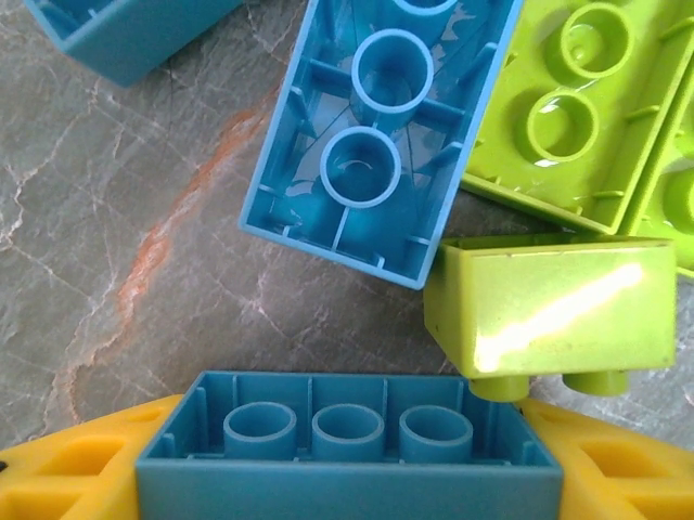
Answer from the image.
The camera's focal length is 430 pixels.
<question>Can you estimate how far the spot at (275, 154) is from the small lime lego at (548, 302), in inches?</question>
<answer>about 2 in</answer>
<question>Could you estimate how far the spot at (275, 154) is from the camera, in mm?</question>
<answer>about 71 mm</answer>
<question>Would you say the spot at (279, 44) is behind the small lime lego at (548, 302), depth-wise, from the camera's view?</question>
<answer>yes</answer>
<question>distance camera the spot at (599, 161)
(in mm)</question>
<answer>about 81 mm</answer>
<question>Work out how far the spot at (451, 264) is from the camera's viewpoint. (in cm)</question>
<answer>about 7 cm</answer>
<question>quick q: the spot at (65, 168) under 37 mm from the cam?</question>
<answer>no</answer>
